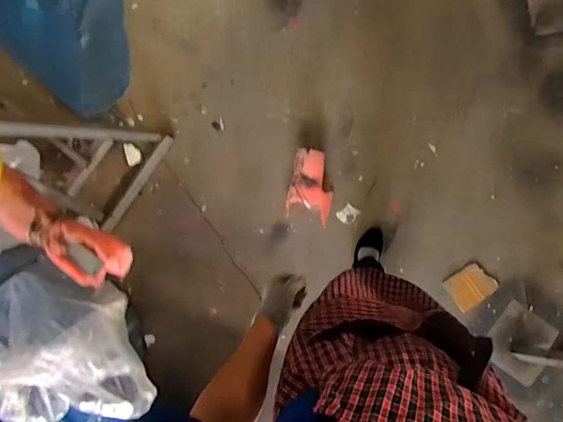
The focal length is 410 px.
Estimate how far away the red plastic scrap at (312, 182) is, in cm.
137.7
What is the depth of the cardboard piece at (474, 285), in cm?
140.3
